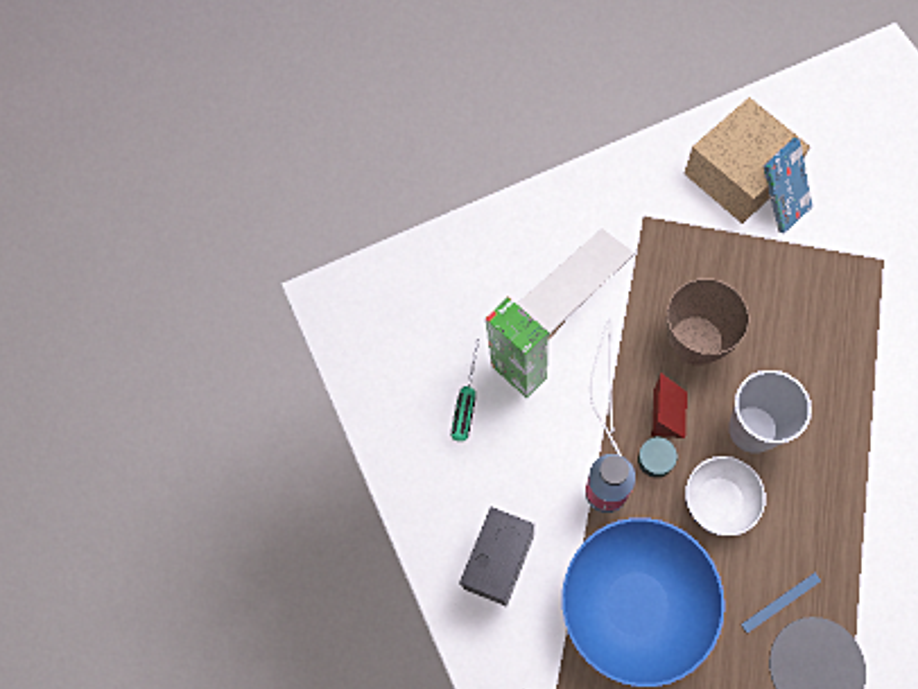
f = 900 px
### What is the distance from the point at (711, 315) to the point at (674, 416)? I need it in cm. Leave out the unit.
14.5

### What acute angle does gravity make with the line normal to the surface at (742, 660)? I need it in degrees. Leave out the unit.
0

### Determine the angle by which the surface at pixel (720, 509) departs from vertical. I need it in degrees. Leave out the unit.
89

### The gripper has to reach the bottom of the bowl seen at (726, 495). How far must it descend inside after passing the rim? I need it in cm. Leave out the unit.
3.1

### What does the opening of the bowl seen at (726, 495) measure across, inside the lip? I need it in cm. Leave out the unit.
8.5

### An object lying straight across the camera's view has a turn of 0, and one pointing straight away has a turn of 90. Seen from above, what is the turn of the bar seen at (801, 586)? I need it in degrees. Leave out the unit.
31

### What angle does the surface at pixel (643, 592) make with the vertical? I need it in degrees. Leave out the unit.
90

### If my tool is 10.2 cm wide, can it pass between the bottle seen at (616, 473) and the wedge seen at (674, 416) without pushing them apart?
no

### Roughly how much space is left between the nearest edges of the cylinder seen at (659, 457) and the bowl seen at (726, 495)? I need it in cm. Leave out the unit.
2.1

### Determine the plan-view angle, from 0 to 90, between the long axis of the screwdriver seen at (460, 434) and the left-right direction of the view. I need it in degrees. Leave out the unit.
79

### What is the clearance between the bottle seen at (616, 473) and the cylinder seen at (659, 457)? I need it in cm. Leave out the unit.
2.3

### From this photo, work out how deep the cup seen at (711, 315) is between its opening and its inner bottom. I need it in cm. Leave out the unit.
8.0

